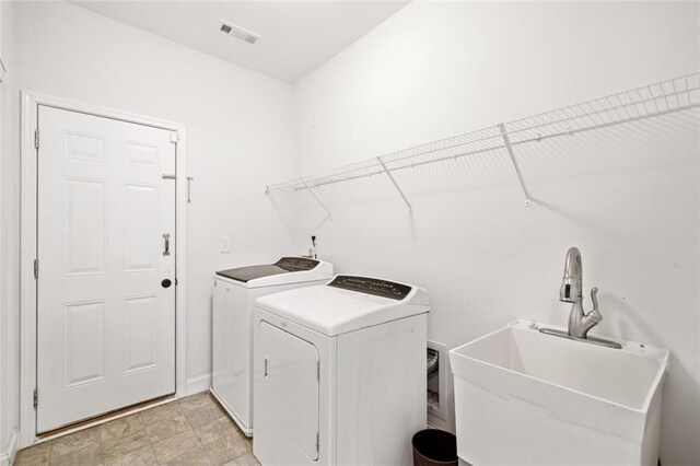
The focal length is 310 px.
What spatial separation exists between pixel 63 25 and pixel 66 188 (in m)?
1.09

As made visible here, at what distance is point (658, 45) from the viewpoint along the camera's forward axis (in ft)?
3.96

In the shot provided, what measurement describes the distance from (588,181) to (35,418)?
3.42m

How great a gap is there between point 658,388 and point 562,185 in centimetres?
84

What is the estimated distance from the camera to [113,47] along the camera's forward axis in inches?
90.3

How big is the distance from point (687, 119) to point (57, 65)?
3387 millimetres

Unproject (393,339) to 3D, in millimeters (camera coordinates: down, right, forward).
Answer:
(538, 218, 1584)

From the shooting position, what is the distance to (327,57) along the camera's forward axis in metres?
2.77

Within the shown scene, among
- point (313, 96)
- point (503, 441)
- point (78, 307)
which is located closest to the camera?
point (503, 441)

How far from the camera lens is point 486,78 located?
1.73 metres

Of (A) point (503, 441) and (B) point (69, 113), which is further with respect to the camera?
(B) point (69, 113)

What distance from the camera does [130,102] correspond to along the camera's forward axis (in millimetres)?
2367

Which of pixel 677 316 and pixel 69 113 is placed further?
pixel 69 113

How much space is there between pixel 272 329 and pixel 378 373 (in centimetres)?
61

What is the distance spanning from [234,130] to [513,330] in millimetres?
2701

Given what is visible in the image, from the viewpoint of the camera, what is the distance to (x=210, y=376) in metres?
2.72

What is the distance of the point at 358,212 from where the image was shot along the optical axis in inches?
98.3

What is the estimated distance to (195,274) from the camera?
2656 mm

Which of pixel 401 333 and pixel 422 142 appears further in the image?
pixel 422 142

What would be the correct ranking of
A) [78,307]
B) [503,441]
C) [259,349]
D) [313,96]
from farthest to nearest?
[313,96] → [78,307] → [259,349] → [503,441]

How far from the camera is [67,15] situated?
212 centimetres

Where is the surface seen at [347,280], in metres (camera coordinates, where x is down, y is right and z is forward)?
(0.32, -0.02, 2.13)

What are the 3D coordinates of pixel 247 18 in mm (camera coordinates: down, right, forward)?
(-1554, -740, 2271)
